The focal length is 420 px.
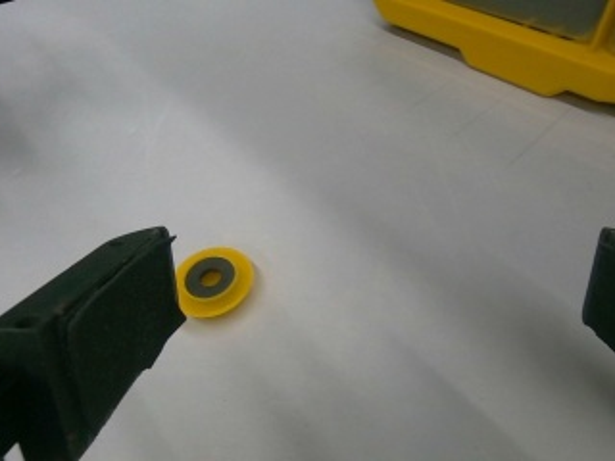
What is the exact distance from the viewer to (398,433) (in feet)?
0.38

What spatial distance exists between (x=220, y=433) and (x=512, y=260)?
115mm

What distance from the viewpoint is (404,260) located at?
0.15m

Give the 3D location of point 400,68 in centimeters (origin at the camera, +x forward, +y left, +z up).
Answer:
(24.2, -5.5, 9.6)

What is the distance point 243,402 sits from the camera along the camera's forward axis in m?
0.13

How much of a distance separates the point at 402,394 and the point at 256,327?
5.3 centimetres

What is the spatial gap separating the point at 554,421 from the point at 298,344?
79 millimetres

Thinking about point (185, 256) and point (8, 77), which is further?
point (8, 77)

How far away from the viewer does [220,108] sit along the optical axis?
0.23 m

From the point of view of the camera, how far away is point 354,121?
0.696 feet

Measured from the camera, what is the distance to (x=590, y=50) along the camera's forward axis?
0.19m

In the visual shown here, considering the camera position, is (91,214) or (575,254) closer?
(575,254)

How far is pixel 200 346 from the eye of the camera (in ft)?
0.46

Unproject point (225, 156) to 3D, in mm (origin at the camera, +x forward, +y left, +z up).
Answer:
(205, 39, 35)

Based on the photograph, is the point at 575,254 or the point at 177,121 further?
the point at 177,121

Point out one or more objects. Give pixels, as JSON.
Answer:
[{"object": "ring", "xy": [218, 283]}]

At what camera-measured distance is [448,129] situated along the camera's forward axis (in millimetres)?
201

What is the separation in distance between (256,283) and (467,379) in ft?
0.26
